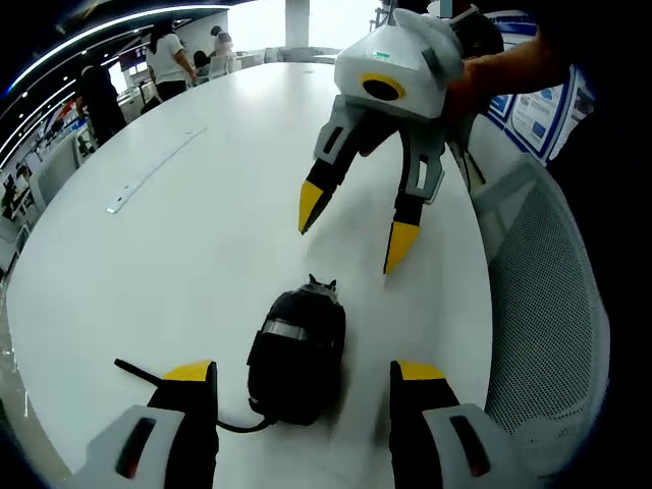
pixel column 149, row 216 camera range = 28.2 centimeters.
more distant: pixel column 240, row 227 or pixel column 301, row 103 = Pixel column 301, row 103.
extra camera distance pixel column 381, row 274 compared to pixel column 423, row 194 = 7.2 centimeters.
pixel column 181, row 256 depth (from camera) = 23.9 centimeters.
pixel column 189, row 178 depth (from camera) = 33.4 centimeters.
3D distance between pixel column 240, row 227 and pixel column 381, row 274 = 18.0 centimeters.
